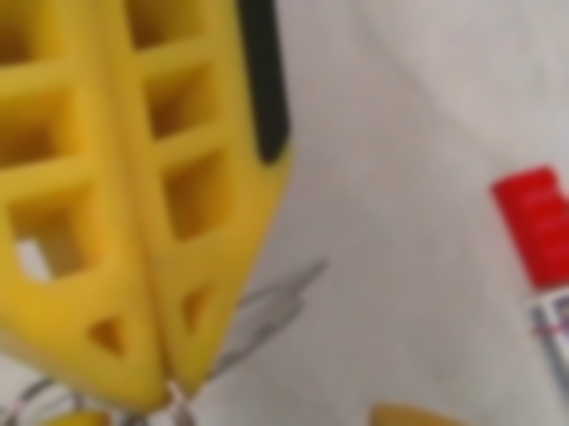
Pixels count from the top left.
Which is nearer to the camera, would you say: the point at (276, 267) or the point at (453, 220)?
The point at (276, 267)

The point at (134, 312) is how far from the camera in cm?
~8.1 centimetres

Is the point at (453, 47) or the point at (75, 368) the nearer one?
The point at (75, 368)

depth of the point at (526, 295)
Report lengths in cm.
~39.1 centimetres

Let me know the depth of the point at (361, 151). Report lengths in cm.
~37.7 centimetres

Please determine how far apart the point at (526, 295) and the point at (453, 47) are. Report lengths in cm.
~15.5 centimetres

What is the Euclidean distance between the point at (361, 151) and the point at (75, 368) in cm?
~31.0 centimetres

